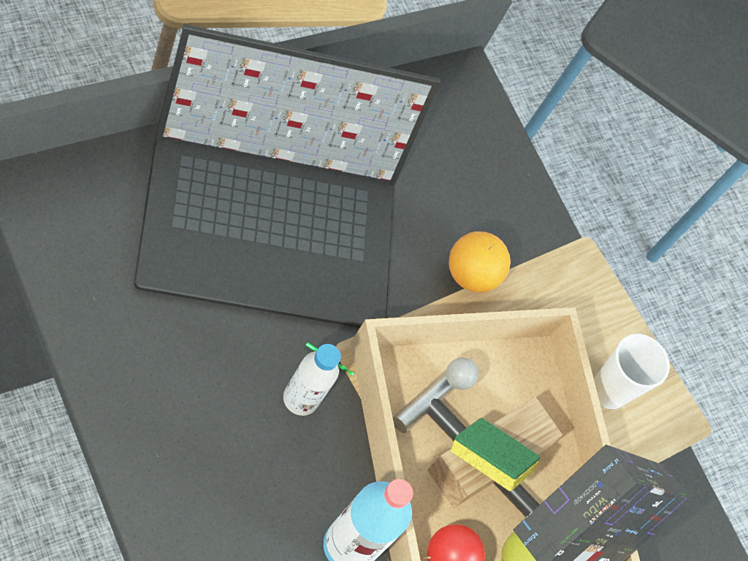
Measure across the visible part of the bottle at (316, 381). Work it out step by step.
Actual size ≈ 4.6 cm
Opposite edges: (297, 369), (329, 389)
Size in pixels = √((329 - 297)² + (389 - 369)²) = 38 px
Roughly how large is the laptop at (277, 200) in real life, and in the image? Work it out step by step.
Actual size ≈ 34.3 cm
Opposite edges: (255, 309), (309, 51)
Size in pixels = √((309 - 255)² + (309 - 51)²) = 264 px
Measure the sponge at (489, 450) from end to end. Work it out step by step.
Actual size ≈ 9.9 cm
Opposite edges: (462, 432), (528, 476)
Size in pixels = √((528 - 462)² + (476 - 432)²) = 79 px
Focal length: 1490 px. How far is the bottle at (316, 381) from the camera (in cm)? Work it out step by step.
Depth = focal length × actual size / size in pixels = 1490 × 4.6 / 38 = 180.4 cm
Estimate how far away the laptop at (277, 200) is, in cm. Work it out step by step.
Depth = focal length × actual size / size in pixels = 1490 × 34.3 / 264 = 193.6 cm
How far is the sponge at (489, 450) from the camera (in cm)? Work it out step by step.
Depth = focal length × actual size / size in pixels = 1490 × 9.9 / 79 = 186.7 cm
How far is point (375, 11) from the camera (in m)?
2.790
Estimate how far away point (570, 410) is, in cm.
202.5
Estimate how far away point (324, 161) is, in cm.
206.3
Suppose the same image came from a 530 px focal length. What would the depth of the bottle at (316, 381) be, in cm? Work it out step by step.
Depth = focal length × actual size / size in pixels = 530 × 4.6 / 38 = 64.2 cm
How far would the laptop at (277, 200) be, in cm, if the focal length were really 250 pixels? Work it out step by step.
Depth = focal length × actual size / size in pixels = 250 × 34.3 / 264 = 32.5 cm
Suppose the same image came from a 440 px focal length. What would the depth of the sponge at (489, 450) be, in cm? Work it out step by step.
Depth = focal length × actual size / size in pixels = 440 × 9.9 / 79 = 55.1 cm
